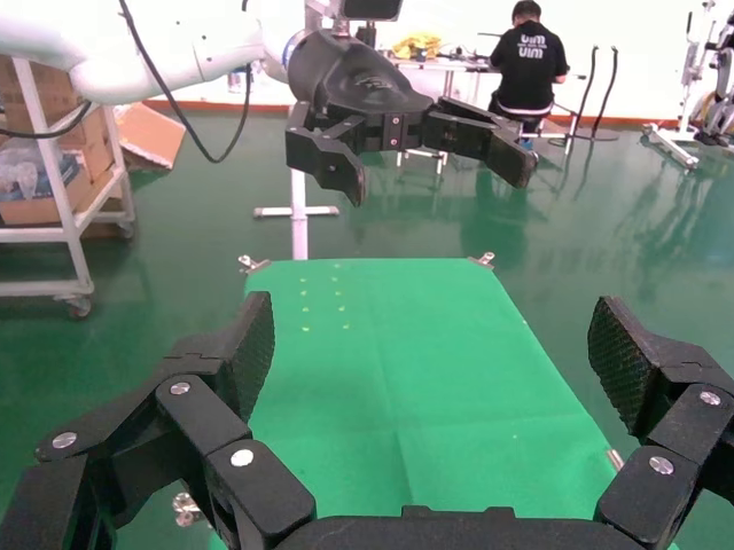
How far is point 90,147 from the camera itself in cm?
222.2

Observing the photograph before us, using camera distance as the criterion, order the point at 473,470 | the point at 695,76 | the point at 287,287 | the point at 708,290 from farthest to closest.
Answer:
the point at 695,76 → the point at 708,290 → the point at 287,287 → the point at 473,470

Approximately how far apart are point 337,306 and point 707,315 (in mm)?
1971

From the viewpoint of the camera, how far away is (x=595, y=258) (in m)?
2.631

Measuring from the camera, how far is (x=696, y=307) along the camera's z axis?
2247 millimetres

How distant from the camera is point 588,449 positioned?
0.741 meters

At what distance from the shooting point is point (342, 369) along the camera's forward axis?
922 millimetres

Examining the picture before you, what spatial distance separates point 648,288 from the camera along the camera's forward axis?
2.387 m

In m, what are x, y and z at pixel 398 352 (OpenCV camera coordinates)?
(0.062, 0.149, 0.958)

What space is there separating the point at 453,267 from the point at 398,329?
281 mm

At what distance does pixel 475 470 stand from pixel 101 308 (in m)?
1.889

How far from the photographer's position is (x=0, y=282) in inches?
83.45

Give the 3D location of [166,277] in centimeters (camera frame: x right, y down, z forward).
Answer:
(-90.2, 1.4, 233.4)

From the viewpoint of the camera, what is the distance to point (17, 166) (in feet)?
6.062

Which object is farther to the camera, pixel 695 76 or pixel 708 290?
pixel 695 76

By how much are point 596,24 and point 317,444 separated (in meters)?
4.498

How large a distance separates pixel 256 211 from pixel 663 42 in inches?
149.80

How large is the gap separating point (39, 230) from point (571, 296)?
2228 mm

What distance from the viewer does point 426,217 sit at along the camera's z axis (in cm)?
307.3

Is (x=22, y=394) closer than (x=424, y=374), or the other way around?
(x=424, y=374)

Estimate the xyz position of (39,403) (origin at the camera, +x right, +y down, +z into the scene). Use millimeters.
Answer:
(-1062, 421, 1692)

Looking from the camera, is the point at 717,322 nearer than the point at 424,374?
No

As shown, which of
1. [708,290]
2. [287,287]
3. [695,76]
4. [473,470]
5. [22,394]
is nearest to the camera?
[473,470]
